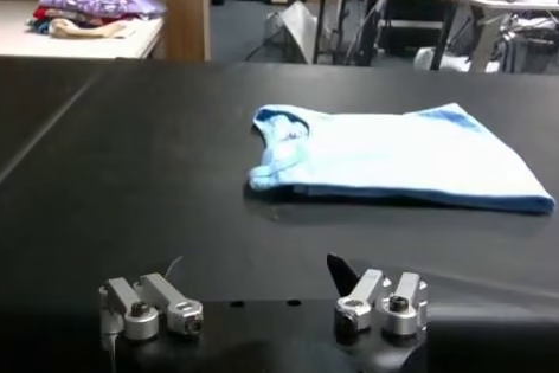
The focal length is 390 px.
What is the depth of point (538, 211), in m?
0.38
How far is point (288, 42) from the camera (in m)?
3.60
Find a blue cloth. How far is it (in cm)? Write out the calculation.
Location: (426, 154)
Opposite edges: (265, 140), (521, 160)
Size in pixels = √((521 − 265)² + (160 − 140)²) = 257 px
Real size ≈ 28.5 cm
Depth = focal length × real size ÷ size in pixels = 390 × 28.5 ÷ 257 = 43.2 cm
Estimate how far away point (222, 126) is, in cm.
51.5
